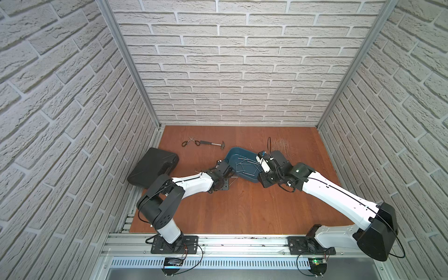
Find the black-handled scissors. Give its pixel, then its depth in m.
(184, 143), 1.120 m
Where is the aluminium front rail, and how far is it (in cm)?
(213, 252), 74.8 cm
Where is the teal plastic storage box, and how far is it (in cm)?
(246, 164), 102.2 cm
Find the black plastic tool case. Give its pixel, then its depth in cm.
(155, 162), 96.5 cm
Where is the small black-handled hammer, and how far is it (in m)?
(222, 145), 1.103 m
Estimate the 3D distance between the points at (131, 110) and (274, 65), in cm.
83.2
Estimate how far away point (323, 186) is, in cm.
49.6
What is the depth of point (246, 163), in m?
1.03
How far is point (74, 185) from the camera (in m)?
0.59
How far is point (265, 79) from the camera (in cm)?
99.7
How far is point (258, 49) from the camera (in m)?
0.86
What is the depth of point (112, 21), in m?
0.75
